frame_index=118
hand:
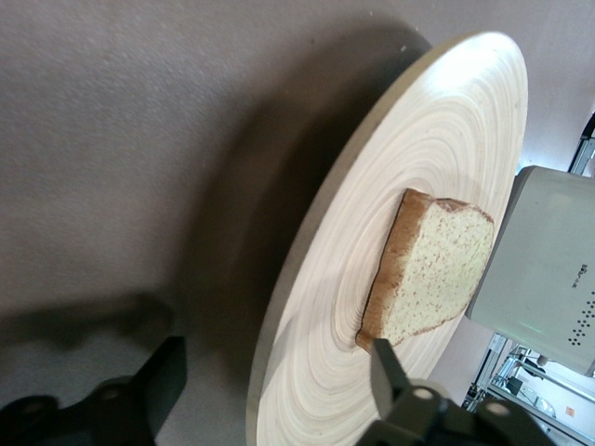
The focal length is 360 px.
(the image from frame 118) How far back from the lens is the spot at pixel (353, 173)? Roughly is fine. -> 0.13 m
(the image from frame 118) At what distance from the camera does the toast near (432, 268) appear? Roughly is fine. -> 0.25 m
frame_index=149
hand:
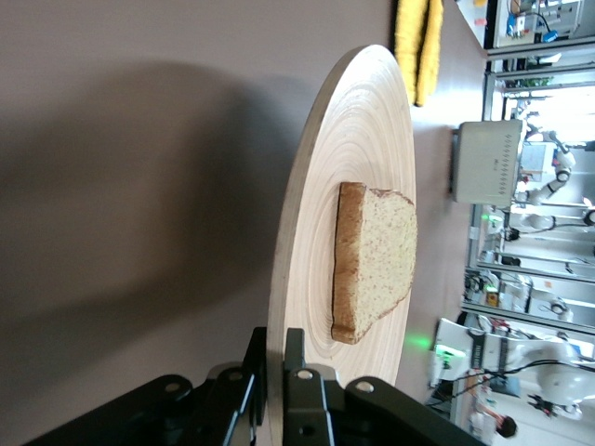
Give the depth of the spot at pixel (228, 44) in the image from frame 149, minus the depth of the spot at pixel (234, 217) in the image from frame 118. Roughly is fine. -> 0.10 m
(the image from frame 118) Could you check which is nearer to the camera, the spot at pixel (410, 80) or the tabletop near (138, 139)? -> the tabletop near (138, 139)
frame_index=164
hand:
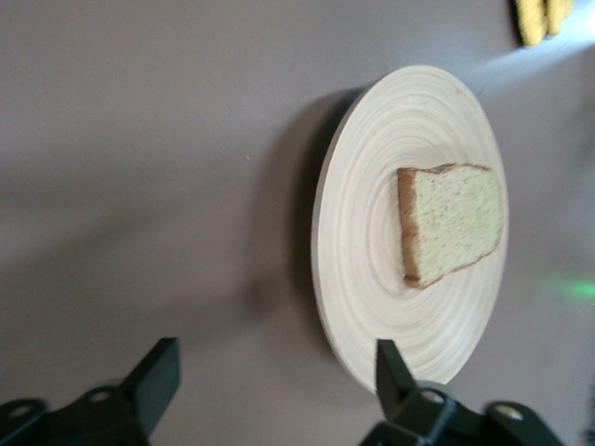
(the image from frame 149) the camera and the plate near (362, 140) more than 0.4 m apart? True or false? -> false
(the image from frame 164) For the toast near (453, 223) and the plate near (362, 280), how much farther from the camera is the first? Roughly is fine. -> 0.06 m
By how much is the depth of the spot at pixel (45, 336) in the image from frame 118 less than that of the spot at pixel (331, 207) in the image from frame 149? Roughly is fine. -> 0.12 m
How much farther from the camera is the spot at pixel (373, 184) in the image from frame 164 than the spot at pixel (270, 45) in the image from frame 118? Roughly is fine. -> 0.18 m
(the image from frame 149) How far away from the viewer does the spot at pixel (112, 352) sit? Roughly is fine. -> 0.20 m
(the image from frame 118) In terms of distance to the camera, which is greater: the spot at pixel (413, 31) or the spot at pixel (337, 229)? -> the spot at pixel (413, 31)
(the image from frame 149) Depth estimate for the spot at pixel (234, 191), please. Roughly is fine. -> 0.27 m
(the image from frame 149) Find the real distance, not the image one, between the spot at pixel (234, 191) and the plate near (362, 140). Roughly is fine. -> 0.10 m
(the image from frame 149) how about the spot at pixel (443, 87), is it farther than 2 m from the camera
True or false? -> false
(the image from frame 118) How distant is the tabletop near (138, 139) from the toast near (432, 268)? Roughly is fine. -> 0.21 m
